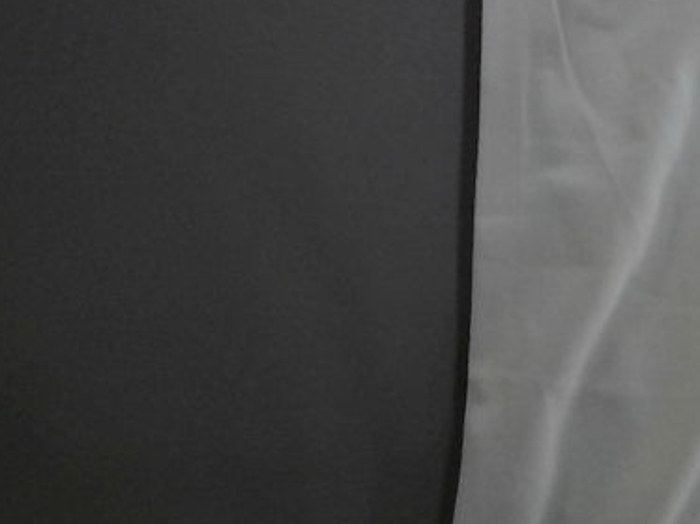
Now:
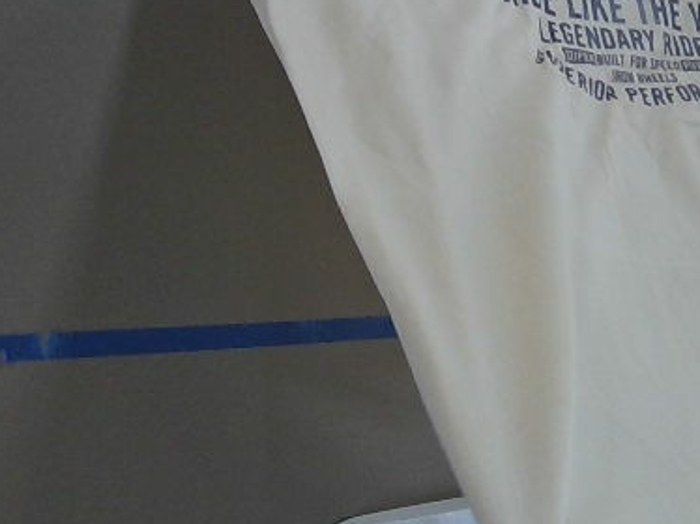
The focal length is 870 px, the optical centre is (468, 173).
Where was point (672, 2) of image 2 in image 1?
out of view
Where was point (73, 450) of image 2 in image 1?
out of view
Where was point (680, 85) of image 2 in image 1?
out of view
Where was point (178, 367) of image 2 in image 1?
out of view
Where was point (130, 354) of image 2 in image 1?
out of view
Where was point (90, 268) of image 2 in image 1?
out of view
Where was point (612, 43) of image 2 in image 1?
out of view
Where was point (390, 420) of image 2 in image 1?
out of view
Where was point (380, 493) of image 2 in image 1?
out of view
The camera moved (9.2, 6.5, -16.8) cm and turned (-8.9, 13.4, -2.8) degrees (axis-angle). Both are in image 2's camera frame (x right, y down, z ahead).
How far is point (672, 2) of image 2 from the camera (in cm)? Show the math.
Match in image 1: out of view, so can't triangulate
Depth by eye ≈ 44.4 cm
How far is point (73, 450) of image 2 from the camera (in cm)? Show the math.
Match in image 1: out of view, so can't triangulate
Depth by eye ≈ 32.5 cm
